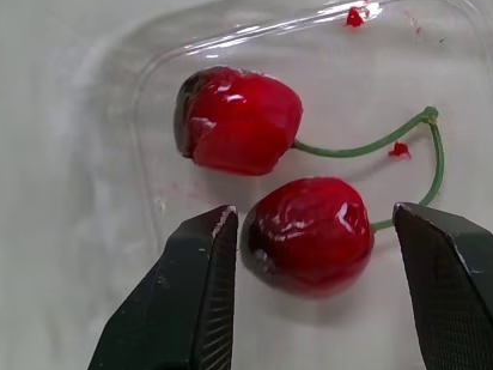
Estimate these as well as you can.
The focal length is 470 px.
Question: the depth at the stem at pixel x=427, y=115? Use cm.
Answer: ~12.7 centimeters

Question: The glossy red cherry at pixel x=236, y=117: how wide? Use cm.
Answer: ~3.0 centimeters

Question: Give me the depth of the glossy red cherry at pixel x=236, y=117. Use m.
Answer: ~0.106 meters

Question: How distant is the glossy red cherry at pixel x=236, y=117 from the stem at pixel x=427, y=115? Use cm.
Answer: ~5.4 centimeters

